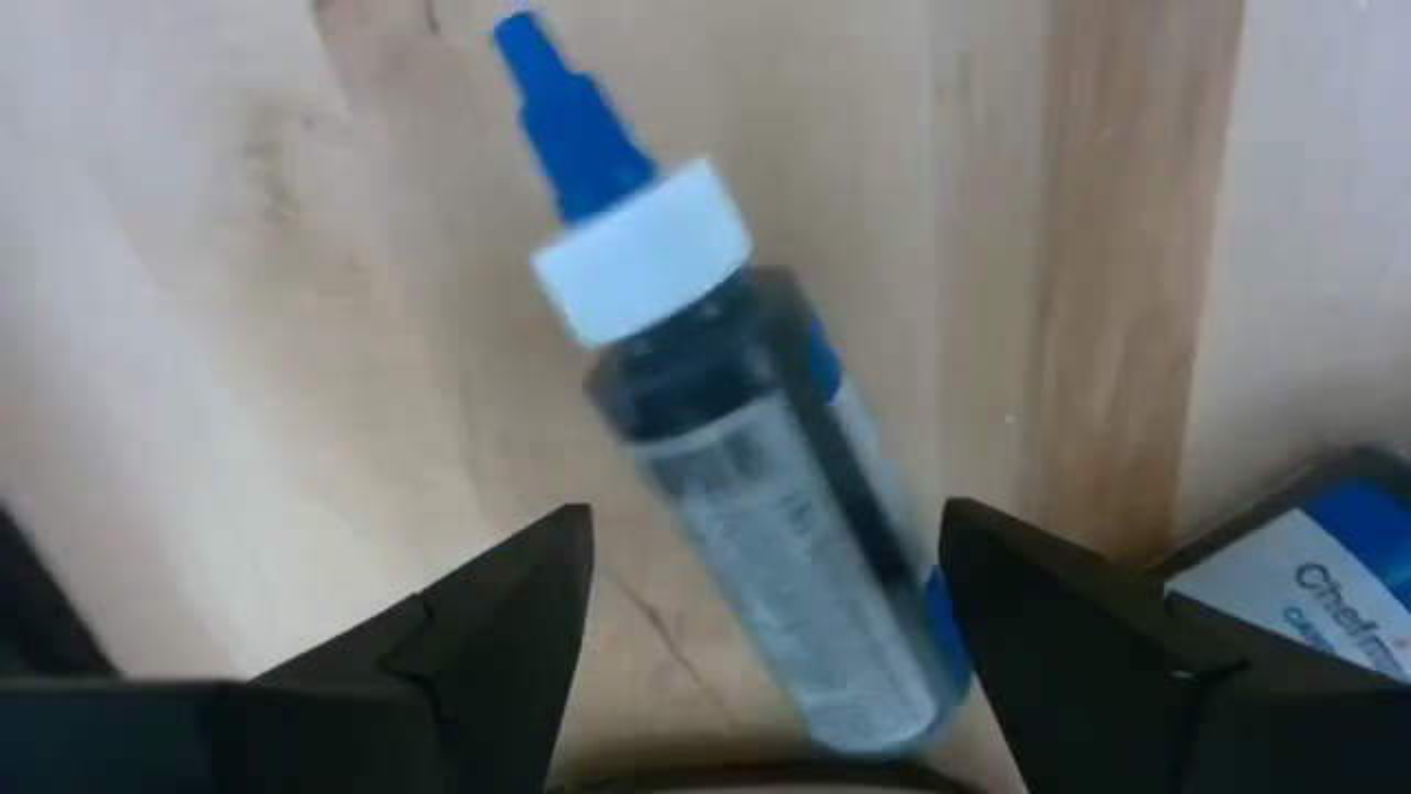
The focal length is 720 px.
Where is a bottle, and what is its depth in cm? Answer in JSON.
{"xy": [697, 323], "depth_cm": 8.9}
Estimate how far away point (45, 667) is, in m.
0.150
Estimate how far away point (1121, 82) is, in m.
0.104
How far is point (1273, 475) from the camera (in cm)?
13.0
